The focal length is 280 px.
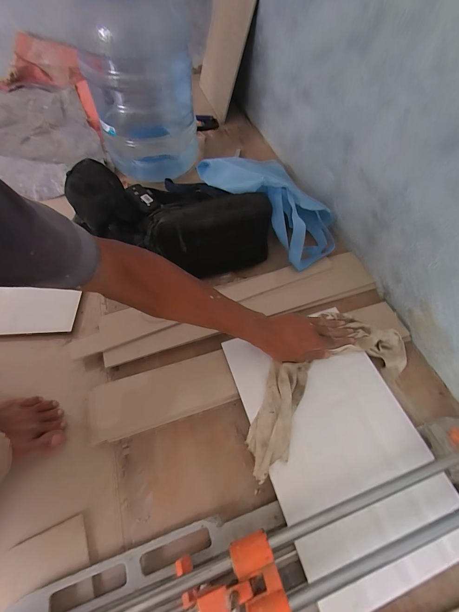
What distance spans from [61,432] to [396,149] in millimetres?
781

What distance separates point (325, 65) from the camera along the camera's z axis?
64.7 cm

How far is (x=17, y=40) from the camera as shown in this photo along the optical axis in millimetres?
1006

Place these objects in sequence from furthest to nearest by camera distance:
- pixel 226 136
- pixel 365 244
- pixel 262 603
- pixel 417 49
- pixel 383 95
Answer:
pixel 226 136 → pixel 365 244 → pixel 383 95 → pixel 417 49 → pixel 262 603

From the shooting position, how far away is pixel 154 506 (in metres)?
0.426

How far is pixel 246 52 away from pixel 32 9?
714mm

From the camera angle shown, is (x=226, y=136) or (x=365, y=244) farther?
(x=226, y=136)

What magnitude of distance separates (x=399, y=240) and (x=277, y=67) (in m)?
0.717

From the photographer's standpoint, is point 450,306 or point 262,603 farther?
point 450,306

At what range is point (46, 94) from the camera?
1109 mm

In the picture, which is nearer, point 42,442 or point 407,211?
point 42,442

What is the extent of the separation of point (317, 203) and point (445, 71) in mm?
290

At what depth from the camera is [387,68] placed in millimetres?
499

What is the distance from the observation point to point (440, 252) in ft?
1.571

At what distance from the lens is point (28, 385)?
523mm

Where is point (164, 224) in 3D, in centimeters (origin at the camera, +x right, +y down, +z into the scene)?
(-12.3, -15.4, 52.5)

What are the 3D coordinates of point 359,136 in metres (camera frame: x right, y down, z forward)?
(0.281, -0.366, 0.604)

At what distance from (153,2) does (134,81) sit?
0.555 ft

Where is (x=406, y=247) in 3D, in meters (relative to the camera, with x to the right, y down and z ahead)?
(0.345, -0.114, 0.546)

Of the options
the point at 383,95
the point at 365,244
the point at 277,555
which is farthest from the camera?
the point at 365,244

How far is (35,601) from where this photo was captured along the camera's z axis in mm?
361

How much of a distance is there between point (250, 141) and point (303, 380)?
2.840ft

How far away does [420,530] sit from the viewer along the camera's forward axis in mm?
344
